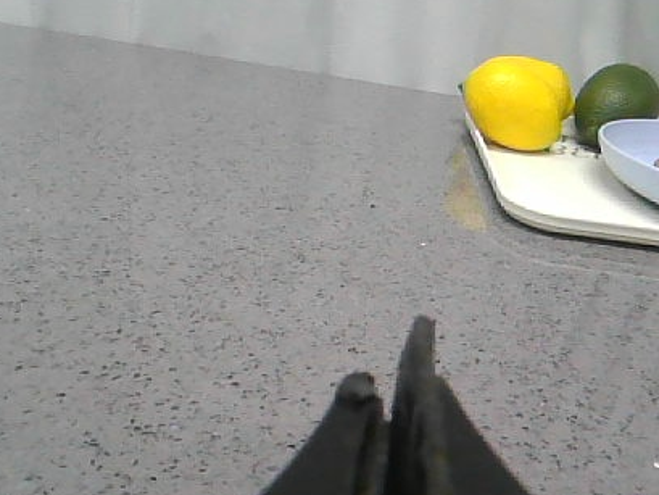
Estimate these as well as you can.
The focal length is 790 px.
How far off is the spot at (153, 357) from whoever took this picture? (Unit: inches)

roughly 11.3in

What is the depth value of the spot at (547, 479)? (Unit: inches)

roughly 9.7in

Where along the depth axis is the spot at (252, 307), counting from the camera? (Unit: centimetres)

roughly 32.9cm

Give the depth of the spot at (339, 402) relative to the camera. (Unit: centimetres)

roughly 10.8cm

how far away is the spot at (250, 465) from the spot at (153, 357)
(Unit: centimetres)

roughly 6.7cm

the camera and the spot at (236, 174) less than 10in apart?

no

